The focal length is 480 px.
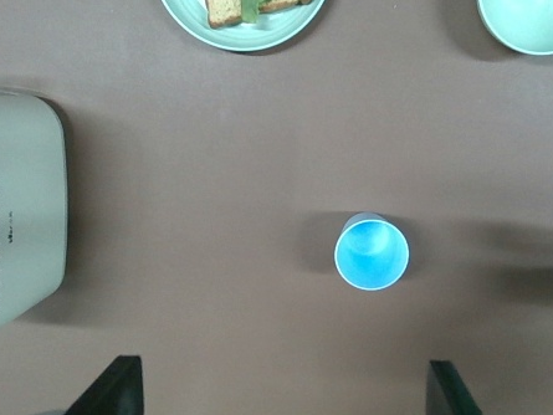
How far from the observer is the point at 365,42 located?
533 millimetres

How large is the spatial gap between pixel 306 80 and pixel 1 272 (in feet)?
1.220

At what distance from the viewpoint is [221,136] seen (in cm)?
57.4

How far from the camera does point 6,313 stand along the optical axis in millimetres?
516

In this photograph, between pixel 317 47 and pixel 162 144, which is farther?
pixel 162 144

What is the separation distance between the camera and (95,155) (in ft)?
1.959

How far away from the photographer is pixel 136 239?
613 millimetres

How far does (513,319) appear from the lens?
1.895 ft

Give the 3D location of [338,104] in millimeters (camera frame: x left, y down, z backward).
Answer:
(-72, -118, -551)

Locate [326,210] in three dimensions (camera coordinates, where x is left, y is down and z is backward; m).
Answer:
(-0.061, 0.004, -0.578)

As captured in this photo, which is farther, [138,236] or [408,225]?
[138,236]

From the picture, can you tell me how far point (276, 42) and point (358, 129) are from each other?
134mm

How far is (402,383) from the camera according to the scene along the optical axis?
61.2 centimetres

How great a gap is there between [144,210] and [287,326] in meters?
0.229

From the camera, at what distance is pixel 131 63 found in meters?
0.569

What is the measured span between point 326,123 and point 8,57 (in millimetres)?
380

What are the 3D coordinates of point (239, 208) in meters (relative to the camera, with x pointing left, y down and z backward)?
(0.044, 0.001, -0.590)

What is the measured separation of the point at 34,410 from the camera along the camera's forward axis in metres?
0.682

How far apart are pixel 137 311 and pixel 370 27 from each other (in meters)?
0.450

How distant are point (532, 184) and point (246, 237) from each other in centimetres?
34.7

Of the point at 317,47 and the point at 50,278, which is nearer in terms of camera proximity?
the point at 317,47
